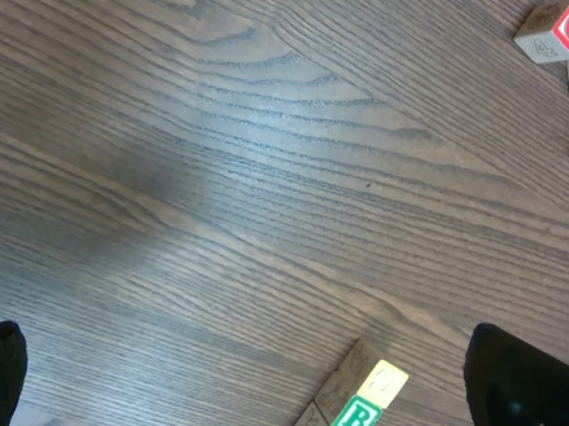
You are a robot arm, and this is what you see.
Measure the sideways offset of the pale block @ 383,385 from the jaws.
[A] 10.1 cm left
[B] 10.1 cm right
B
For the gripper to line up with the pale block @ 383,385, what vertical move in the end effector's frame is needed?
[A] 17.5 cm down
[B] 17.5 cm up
A
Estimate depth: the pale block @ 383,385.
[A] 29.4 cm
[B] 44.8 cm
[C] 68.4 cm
A
